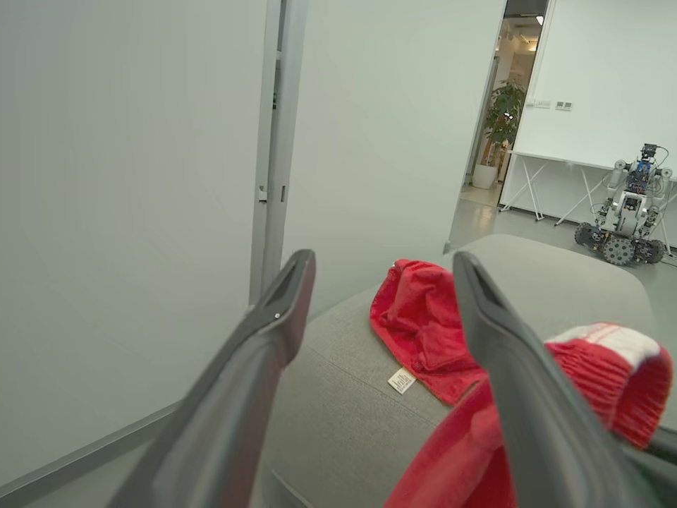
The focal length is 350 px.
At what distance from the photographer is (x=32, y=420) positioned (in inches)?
20.62

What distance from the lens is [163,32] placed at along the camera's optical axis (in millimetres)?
483

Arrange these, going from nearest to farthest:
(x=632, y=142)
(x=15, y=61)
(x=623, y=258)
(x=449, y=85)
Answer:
(x=15, y=61), (x=449, y=85), (x=623, y=258), (x=632, y=142)

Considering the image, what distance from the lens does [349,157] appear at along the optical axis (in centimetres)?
85.5

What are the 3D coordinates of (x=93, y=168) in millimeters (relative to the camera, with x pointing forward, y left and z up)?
(480, 327, 115)

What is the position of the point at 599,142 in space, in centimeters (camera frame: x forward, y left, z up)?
(291.7, -244.6, 104.6)

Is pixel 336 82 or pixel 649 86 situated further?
pixel 649 86

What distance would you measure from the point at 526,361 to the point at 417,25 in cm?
104.8

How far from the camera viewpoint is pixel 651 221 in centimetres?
230.8

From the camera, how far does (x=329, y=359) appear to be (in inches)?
19.10

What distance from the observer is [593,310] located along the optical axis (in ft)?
2.118

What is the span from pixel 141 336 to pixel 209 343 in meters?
0.140

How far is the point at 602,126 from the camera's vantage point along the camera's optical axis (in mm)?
2870

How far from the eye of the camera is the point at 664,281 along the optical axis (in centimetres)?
213.5

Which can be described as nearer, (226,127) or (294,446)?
(294,446)

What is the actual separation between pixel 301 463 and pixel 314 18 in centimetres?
76.6

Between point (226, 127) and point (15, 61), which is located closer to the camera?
point (15, 61)

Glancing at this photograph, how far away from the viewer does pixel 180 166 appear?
566 mm

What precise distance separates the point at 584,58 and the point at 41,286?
4.074 meters

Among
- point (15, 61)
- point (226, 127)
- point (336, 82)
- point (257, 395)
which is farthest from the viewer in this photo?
point (336, 82)

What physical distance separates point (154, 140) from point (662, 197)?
3.277 metres

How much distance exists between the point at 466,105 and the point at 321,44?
790 millimetres

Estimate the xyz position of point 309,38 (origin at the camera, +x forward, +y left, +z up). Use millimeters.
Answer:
(655, 56, 419)
